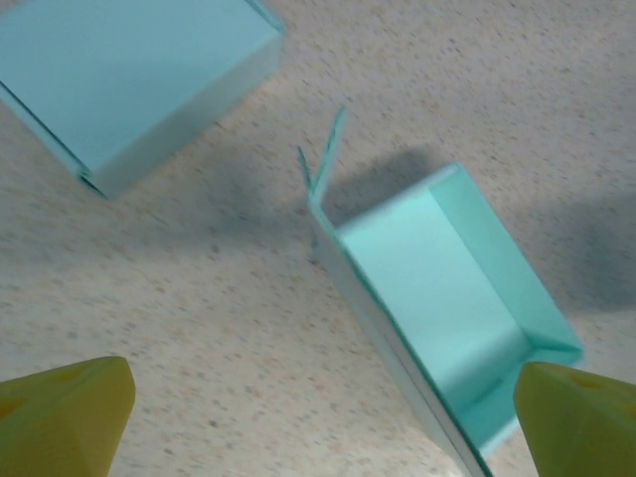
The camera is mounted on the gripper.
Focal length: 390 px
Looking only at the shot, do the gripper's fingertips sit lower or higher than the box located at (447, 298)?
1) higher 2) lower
2) lower
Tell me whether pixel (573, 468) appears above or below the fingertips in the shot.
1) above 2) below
2) below
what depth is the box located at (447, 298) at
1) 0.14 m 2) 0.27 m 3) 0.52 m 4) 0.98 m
2) 0.27 m
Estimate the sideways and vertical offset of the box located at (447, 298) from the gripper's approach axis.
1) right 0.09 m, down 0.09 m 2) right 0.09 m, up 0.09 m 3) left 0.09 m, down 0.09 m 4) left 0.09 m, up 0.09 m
1) right 0.09 m, down 0.09 m
